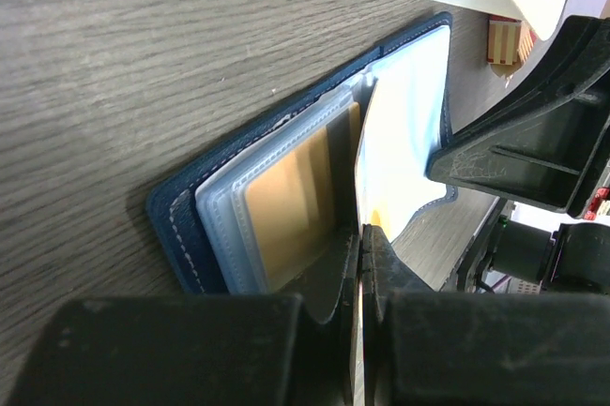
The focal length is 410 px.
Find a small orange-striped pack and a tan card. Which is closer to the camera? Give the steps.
Small orange-striped pack: at (504, 40), depth: about 26.9 cm
Tan card: at (297, 195), depth: about 12.3 cm
Depths: 12.3 < 26.9
Closer: tan card
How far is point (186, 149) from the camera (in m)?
0.092
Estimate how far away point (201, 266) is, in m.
0.099
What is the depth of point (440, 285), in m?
0.353
